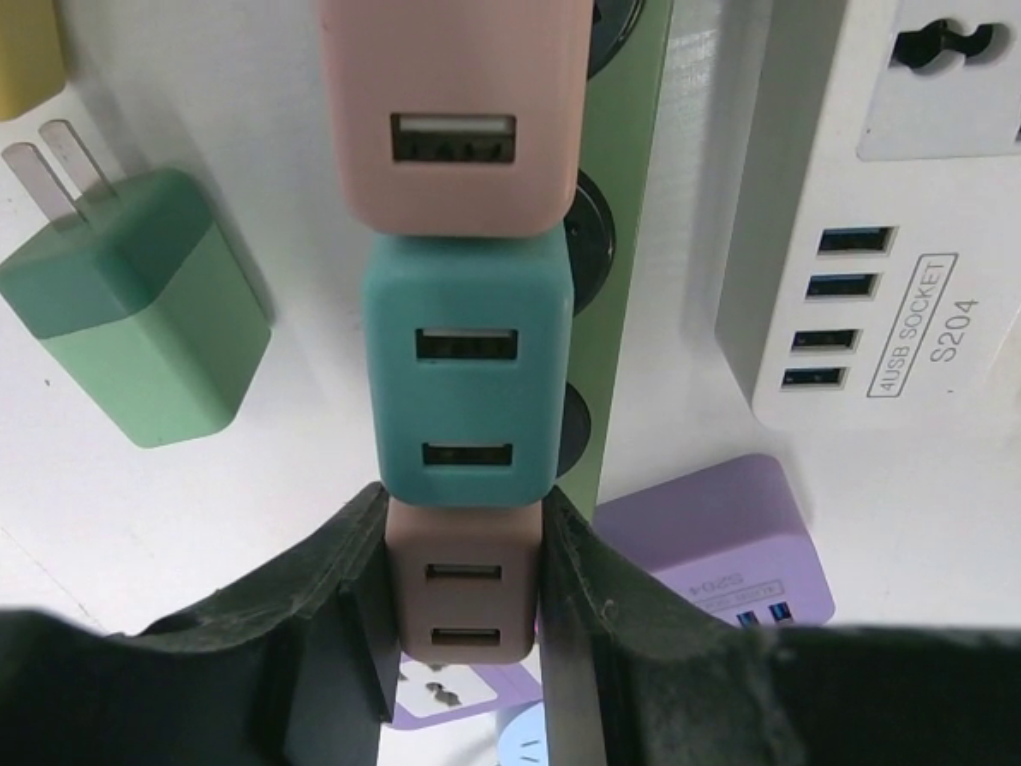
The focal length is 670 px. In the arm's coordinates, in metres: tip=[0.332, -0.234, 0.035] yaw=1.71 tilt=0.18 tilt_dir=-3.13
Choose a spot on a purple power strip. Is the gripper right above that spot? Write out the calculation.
Purple power strip: at (720, 532)
Spot straight below the gripper: (471, 395)
Offset right in the picture: about 0.066 m
Offset up in the picture: about -0.028 m
Picture right, in the arm's axes = (cos(yaw), sin(yaw)) = (cos(1.71), sin(1.71)) = (-0.139, 0.990)
Picture up, in the arm's axes = (-sin(yaw), cos(yaw)) = (-0.990, -0.139)
Move = offset right * picture right + offset up * picture up = 0.066 * (-0.139, 0.990) + (-0.028) * (-0.990, -0.139) = (0.019, 0.069) m
Target = tip + move = (0.332, -0.234) + (0.019, 0.069) = (0.351, -0.165) m
Distance to move = sqrt(0.019^2 + 0.069^2) = 0.072 m
Lined up (within 0.02 m)? 0.072 >= 0.02, so no
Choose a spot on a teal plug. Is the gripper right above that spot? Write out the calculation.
Teal plug: at (131, 290)
Spot straight below the gripper: (471, 395)
Offset right in the picture: about -0.057 m
Offset up in the picture: about 0.052 m
Picture right, in the arm's axes = (cos(yaw), sin(yaw)) = (cos(1.71), sin(1.71)) = (-0.139, 0.990)
Picture up, in the arm's axes = (-sin(yaw), cos(yaw)) = (-0.990, -0.139)
Move = offset right * picture right + offset up * picture up = -0.057 * (-0.139, 0.990) + 0.052 * (-0.990, -0.139) = (-0.044, -0.064) m
Target = tip + move = (0.332, -0.234) + (-0.044, -0.064) = (0.288, -0.298) m
Distance to move = sqrt((-0.044)^2 + (-0.064)^2) = 0.078 m
Lined up (within 0.02 m)? 0.078 >= 0.02, so no
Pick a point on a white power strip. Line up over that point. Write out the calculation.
White power strip: at (877, 283)
Spot straight below the gripper: (471, 395)
Offset right in the picture: about 0.076 m
Offset up in the picture: about 0.049 m
Picture right, in the arm's axes = (cos(yaw), sin(yaw)) = (cos(1.71), sin(1.71)) = (-0.139, 0.990)
Picture up, in the arm's axes = (-sin(yaw), cos(yaw)) = (-0.990, -0.139)
Move = offset right * picture right + offset up * picture up = 0.076 * (-0.139, 0.990) + 0.049 * (-0.990, -0.139) = (-0.059, 0.068) m
Target = tip + move = (0.332, -0.234) + (-0.059, 0.068) = (0.273, -0.166) m
Distance to move = sqrt((-0.059)^2 + 0.068^2) = 0.090 m
Lined up to begin with (within 0.02 m)? 0.090 >= 0.02, so no
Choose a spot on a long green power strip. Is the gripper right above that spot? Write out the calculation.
Long green power strip: at (622, 95)
Spot straight below the gripper: (471, 395)
Offset right in the picture: about 0.025 m
Offset up in the picture: about 0.081 m
Picture right, in the arm's axes = (cos(yaw), sin(yaw)) = (cos(1.71), sin(1.71)) = (-0.139, 0.990)
Picture up, in the arm's axes = (-sin(yaw), cos(yaw)) = (-0.990, -0.139)
Move = offset right * picture right + offset up * picture up = 0.025 * (-0.139, 0.990) + 0.081 * (-0.990, -0.139) = (-0.084, 0.013) m
Target = tip + move = (0.332, -0.234) + (-0.084, 0.013) = (0.248, -0.221) m
Distance to move = sqrt((-0.084)^2 + 0.013^2) = 0.085 m
Lined up (within 0.02 m)? 0.085 >= 0.02, so no
